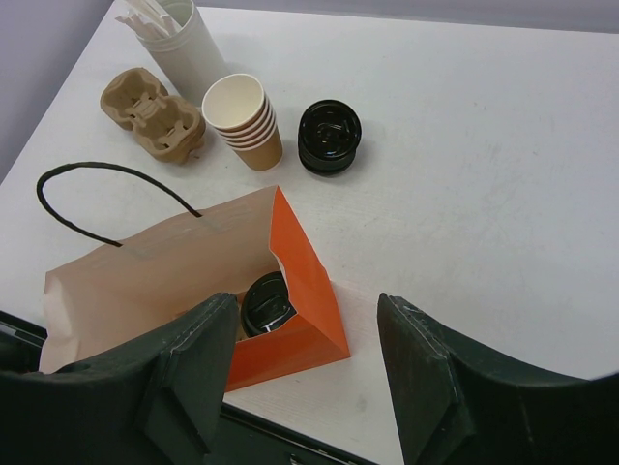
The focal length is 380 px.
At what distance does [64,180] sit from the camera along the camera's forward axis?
2.265 feet

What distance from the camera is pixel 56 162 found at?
71.0cm

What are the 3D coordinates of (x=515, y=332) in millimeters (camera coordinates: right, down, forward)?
(256, 125, 463)

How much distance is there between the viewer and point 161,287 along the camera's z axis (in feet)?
1.290

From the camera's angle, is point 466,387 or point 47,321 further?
point 47,321

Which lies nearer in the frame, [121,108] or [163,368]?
[163,368]

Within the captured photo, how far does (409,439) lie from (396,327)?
0.029m

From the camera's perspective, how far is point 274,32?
71.4 centimetres

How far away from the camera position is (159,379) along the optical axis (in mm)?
71

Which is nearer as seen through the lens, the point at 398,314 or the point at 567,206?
the point at 398,314

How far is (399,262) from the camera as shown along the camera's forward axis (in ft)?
1.709

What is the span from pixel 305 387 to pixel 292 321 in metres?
0.272

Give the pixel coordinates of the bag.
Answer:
[309,291]

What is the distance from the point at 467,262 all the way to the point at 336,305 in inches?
7.31

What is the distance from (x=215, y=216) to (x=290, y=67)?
46.0cm

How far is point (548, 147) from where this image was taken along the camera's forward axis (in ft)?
1.756

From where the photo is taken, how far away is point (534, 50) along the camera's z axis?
1.945 feet

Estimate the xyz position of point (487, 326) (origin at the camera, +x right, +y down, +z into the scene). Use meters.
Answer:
(0.225, 0.119, 0.472)
